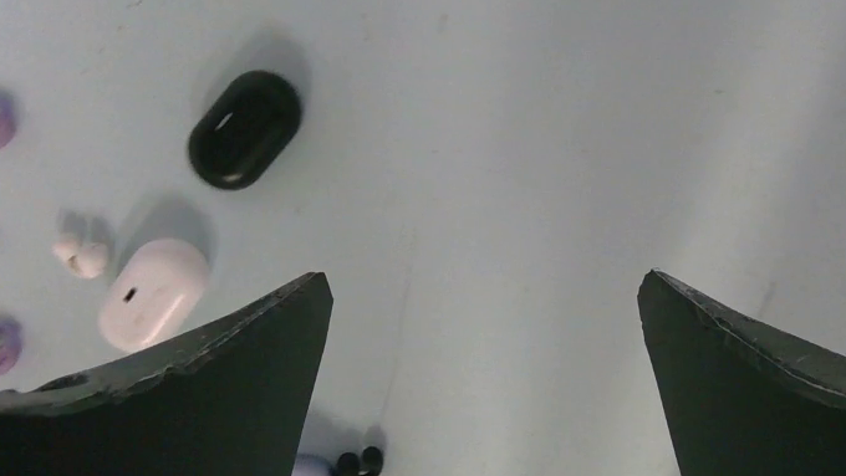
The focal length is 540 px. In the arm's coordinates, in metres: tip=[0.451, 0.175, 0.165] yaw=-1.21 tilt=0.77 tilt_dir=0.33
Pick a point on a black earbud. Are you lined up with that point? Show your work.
Black earbud: at (358, 470)
Spot straight below the gripper: (477, 221)
Offset right in the image: about -0.069 m
Offset up in the image: about -0.145 m
Image right, in the arm's axes = (cos(yaw), sin(yaw)) = (cos(-1.21), sin(-1.21)) = (0.353, -0.936)
Image up, in the arm's axes = (-sin(yaw), cos(yaw)) = (0.936, 0.353)
Move = offset right * image right + offset up * image up = -0.069 * (0.353, -0.936) + (-0.145) * (0.936, 0.353) = (-0.160, 0.013) m
New position = tip + move = (0.451, 0.175) + (-0.160, 0.013) = (0.291, 0.188) m
Length of the move = sqrt((-0.160)^2 + 0.013^2) = 0.161 m
Lined up (within 0.02 m)? 0.161 >= 0.02, so no
